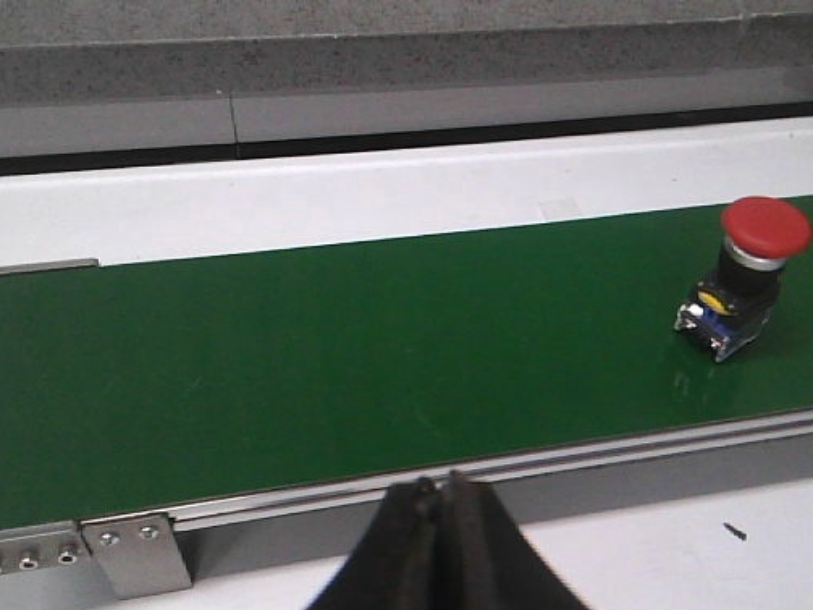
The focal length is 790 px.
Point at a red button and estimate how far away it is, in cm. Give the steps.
Location: (768, 227)
Endpoints: (724, 227), (810, 227)
Apparent size = 810 − 724 = 86 px
Real size ≈ 3.6 cm
Depth = focal length × real size ÷ apparent size = 790 × 3.6 ÷ 86 = 33.1 cm
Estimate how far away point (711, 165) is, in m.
0.616
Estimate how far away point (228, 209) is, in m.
0.550
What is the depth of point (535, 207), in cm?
57.1
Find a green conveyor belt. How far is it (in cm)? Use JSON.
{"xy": [133, 387], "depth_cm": 36.4}
